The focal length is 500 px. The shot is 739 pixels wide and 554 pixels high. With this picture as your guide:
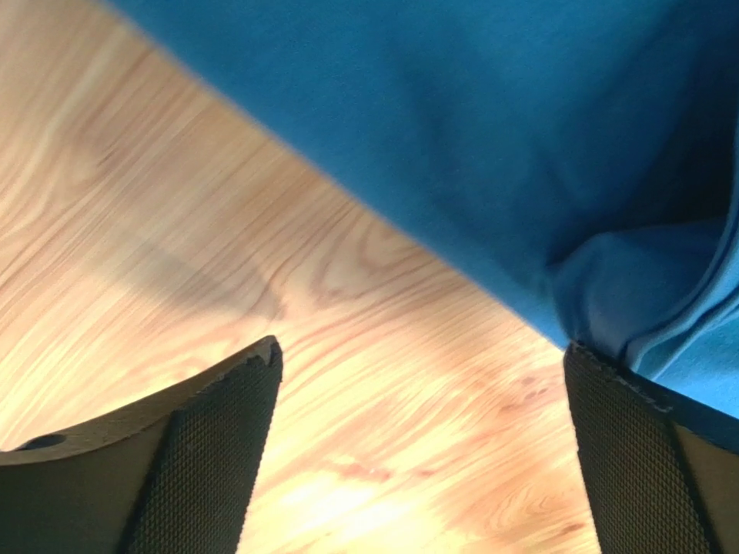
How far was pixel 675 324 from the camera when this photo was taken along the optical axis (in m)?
0.117

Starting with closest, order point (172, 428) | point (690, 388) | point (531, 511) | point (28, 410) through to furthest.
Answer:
point (172, 428) → point (690, 388) → point (28, 410) → point (531, 511)

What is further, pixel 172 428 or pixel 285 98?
pixel 285 98

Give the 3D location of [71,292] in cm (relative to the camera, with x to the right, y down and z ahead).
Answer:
(-8.4, 0.5, 15.1)

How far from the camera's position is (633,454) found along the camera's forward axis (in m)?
0.092

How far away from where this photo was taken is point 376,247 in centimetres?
14.6

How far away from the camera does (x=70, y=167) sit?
0.125m

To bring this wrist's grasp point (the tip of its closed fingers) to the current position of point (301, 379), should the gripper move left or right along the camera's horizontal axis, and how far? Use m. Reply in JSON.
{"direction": "left", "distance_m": 0.040}

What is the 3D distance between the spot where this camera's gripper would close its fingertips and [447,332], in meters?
0.028

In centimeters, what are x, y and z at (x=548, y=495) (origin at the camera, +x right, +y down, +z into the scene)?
(10.2, 12.4, 27.2)

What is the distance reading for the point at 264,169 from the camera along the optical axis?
0.128 meters

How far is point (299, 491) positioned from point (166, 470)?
0.558 feet

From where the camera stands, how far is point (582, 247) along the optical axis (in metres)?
0.141

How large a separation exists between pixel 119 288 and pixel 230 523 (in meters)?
0.076

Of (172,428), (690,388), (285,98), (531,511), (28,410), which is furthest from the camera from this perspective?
(531,511)

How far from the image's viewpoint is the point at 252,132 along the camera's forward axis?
4.78 inches

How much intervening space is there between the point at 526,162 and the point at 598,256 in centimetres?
3.4

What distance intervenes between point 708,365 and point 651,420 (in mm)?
84

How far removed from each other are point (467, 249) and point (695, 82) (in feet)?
0.237

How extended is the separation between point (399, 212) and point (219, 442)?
72mm

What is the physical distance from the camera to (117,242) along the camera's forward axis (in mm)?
140

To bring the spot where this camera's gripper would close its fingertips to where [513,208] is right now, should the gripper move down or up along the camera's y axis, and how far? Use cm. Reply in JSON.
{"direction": "up", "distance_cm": 4.0}

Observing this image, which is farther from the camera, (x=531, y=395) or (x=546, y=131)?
(x=531, y=395)

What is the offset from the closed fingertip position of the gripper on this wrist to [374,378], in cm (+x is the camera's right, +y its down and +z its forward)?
(-1.3, 1.7, 3.9)

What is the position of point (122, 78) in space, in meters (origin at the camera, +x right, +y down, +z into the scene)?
(-0.052, -0.042, 0.112)

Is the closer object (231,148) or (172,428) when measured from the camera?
(172,428)

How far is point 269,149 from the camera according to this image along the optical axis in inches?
4.91
